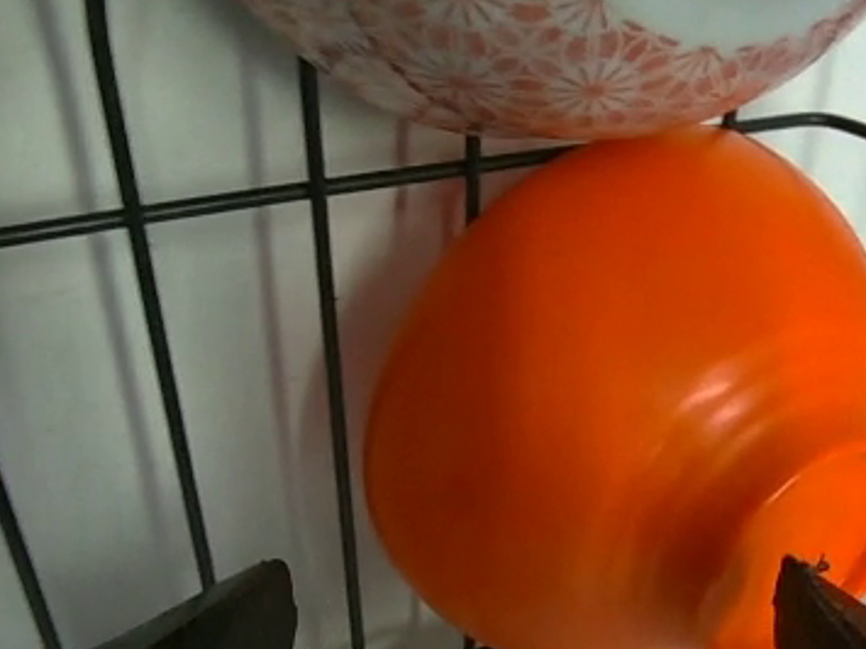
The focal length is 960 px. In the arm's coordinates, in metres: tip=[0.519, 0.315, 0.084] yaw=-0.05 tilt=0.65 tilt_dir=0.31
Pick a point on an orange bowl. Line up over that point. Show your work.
Orange bowl: at (618, 411)
Spot straight below the gripper: (500, 554)
Gap right in the image: about 0.018 m
Gap up in the image: about 0.025 m
Image right, in the arm's axes = (cos(yaw), sin(yaw)) = (cos(-0.05), sin(-0.05)) = (0.999, -0.050)
Image up, in the arm's axes = (-sin(yaw), cos(yaw)) = (0.050, 0.999)
Move = gap right * image right + gap up * image up = 0.018 * (0.999, -0.050) + 0.025 * (0.050, 0.999) = (0.019, 0.024) m
New position = tip + move = (0.519, 0.315) + (0.019, 0.024) = (0.538, 0.339) m
Distance to move = sqrt(0.019^2 + 0.024^2) = 0.031 m
Lined up before moving (within 0.02 m)? 0.031 >= 0.02, so no
